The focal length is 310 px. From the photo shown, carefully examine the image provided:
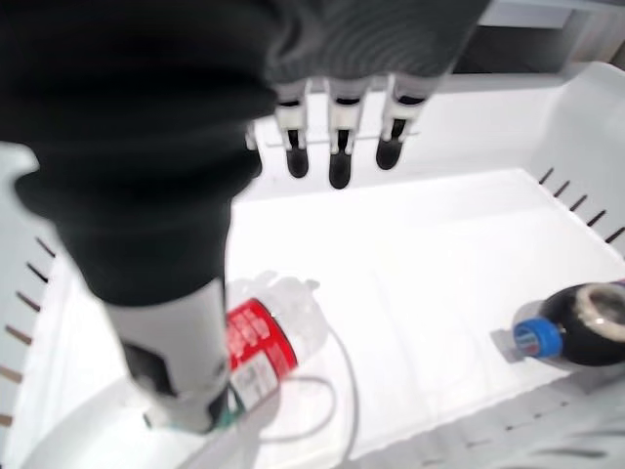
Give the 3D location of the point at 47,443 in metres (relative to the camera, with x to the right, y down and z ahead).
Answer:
(-0.159, 0.123, 0.194)

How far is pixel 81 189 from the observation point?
50 mm

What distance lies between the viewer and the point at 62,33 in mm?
37

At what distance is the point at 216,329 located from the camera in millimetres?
84

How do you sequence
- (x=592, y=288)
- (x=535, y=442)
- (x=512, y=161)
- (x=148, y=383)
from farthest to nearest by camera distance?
(x=512, y=161), (x=592, y=288), (x=535, y=442), (x=148, y=383)

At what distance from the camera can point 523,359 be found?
0.251 meters

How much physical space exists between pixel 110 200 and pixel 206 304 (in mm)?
33

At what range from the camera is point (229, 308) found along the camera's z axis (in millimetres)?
262

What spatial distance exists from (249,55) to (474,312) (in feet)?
0.992

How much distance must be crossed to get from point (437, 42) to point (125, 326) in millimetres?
96

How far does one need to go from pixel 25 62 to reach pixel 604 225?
0.469 meters

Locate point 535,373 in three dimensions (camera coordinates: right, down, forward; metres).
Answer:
(0.188, 0.098, 0.243)

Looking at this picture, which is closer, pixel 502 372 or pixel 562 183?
pixel 502 372

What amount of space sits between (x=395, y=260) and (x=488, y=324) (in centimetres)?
9.8

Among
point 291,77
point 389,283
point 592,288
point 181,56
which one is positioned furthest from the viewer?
point 389,283

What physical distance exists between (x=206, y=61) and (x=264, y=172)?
0.979 ft

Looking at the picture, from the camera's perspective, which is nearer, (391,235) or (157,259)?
(157,259)

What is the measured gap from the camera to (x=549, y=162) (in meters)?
0.382

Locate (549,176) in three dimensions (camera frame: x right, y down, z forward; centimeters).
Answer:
(31.4, -9.1, 38.4)

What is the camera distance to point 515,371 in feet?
0.803

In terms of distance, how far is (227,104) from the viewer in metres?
0.047

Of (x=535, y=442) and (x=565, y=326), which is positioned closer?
(x=535, y=442)

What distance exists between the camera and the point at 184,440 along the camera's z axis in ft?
0.647
